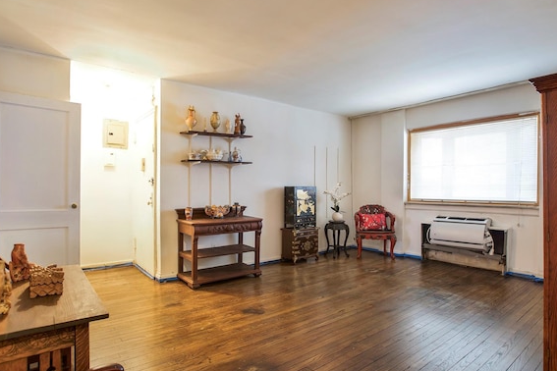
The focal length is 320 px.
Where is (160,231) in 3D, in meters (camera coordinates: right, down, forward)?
(-1.56, 0.60, 4.14)

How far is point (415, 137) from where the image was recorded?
5724 mm

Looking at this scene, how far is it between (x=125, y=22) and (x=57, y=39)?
0.85 m

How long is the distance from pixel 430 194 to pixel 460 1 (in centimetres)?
362

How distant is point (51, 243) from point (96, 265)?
1.78 m

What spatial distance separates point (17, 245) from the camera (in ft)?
5.07

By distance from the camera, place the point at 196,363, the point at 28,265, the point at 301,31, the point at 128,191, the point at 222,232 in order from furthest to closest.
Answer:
1. the point at 128,191
2. the point at 222,232
3. the point at 301,31
4. the point at 196,363
5. the point at 28,265

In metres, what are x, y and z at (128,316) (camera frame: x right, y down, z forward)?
(-1.45, 1.26, 2.99)

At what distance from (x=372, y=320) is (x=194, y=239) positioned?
2.20 m

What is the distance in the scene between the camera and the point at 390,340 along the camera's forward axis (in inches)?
101

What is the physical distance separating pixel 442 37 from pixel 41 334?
3.64 meters

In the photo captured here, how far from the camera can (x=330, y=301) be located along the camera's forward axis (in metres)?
3.43

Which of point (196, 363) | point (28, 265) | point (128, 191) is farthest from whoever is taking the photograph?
point (128, 191)

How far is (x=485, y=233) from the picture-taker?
15.0 ft

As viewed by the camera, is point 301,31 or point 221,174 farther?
point 221,174

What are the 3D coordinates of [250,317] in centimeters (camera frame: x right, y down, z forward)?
(-26, 126, 299)

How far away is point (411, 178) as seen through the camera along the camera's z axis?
5787 millimetres

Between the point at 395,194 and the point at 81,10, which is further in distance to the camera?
the point at 395,194

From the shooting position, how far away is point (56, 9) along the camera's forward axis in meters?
2.50

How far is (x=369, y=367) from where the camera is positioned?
7.11ft

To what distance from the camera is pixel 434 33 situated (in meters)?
2.98

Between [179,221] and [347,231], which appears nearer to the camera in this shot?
[179,221]

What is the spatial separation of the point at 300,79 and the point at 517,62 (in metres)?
2.45
